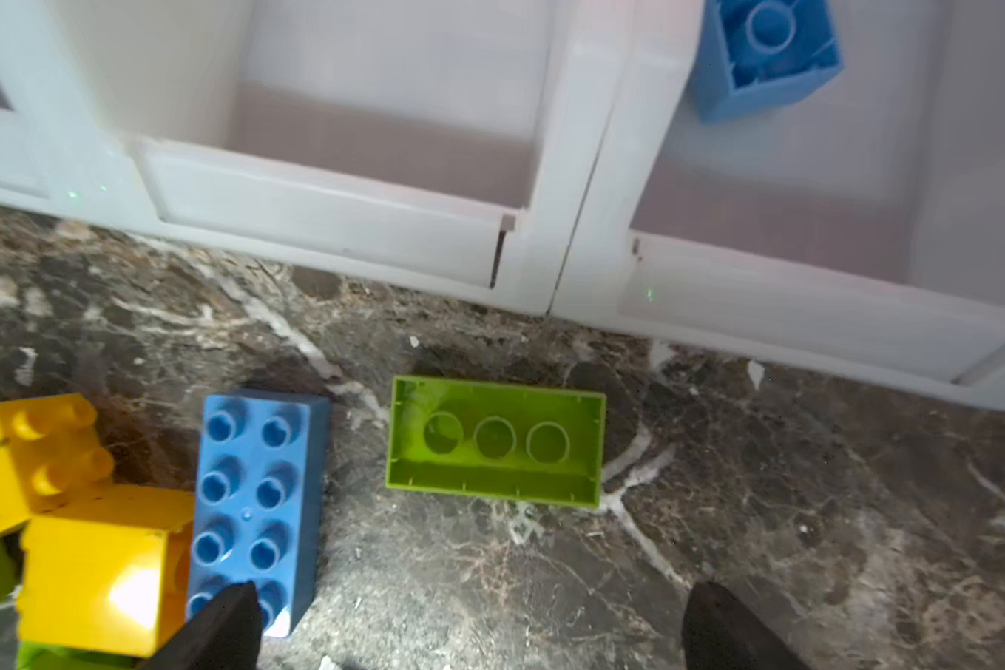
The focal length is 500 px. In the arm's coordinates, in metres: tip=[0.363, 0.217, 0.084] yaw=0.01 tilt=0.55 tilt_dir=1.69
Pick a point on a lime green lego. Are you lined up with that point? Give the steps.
Lime green lego: at (496, 441)
Where the gripper would land: (476, 509)
Gap right in the picture ~ 0.006 m
Gap up in the picture ~ 0.023 m
Picture right, in the arm's axes = (cos(yaw), sin(yaw)) = (cos(0.01), sin(0.01)) = (1.000, 0.010)
Picture up, in the arm's axes = (-sin(yaw), cos(yaw)) = (-0.010, 1.000)
Move = gap right * picture right + gap up * picture up = 0.006 * (1.000, 0.010) + 0.023 * (-0.010, 1.000) = (0.006, 0.023) m
Goal = tip + move = (0.363, 0.217) + (0.006, 0.023) = (0.369, 0.240) m
Length of the move = sqrt(0.006**2 + 0.023**2) = 0.024 m
Lined up (within 0.02 m)? 0.024 >= 0.02, so no
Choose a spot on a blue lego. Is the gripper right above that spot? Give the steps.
Blue lego: at (767, 55)
Where the gripper would land: (476, 509)
Gap right in the picture ~ 0.080 m
Gap up in the picture ~ 0.121 m
Picture right, in the arm's axes = (cos(yaw), sin(yaw)) = (cos(0.01), sin(0.01)) = (1.000, 0.010)
Picture up, in the arm's axes = (-sin(yaw), cos(yaw)) = (-0.010, 1.000)
Move = gap right * picture right + gap up * picture up = 0.080 * (1.000, 0.010) + 0.121 * (-0.010, 1.000) = (0.079, 0.122) m
Goal = tip + move = (0.363, 0.217) + (0.079, 0.122) = (0.442, 0.339) m
Length of the move = sqrt(0.079**2 + 0.122**2) = 0.145 m
Lined up (within 0.02 m)? 0.145 >= 0.02, so no
